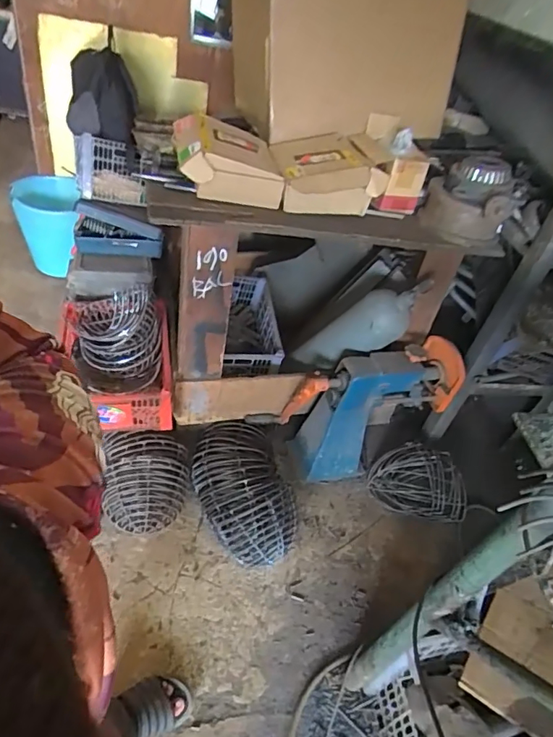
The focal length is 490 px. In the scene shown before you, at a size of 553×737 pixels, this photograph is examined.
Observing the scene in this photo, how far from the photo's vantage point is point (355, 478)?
156.6cm

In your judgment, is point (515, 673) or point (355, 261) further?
point (355, 261)

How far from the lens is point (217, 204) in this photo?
1145 millimetres

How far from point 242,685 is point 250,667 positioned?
0.041 metres

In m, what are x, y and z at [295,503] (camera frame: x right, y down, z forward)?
(0.058, 0.406, 1.469)

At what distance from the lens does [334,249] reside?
178.9cm

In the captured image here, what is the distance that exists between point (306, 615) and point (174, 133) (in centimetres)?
128.5

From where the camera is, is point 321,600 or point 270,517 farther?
point 270,517

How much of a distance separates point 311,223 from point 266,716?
1.171 meters

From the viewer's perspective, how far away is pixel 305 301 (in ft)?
6.956

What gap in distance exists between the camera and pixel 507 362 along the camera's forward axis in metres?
1.433

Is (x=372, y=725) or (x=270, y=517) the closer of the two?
(x=372, y=725)

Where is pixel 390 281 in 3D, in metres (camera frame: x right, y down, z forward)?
(0.342, -0.261, 1.465)

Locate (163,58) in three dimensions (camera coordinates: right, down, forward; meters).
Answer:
(-0.413, -1.138, 1.794)

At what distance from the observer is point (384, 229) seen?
134.1 cm

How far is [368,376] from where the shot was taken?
1334 mm

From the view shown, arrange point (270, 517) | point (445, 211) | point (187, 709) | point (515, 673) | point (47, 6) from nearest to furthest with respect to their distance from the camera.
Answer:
point (515, 673)
point (187, 709)
point (445, 211)
point (270, 517)
point (47, 6)

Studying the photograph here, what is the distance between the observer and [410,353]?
137.8 centimetres

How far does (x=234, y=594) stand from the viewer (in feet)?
4.111

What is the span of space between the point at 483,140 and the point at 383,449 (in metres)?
1.100

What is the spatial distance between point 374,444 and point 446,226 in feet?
2.634

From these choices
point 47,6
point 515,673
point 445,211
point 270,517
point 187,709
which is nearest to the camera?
point 515,673

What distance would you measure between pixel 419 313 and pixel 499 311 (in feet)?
0.698
